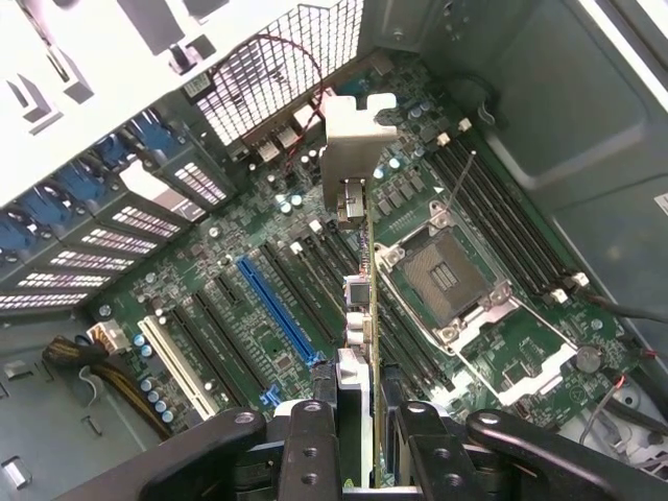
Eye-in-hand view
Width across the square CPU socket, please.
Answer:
0.046 m
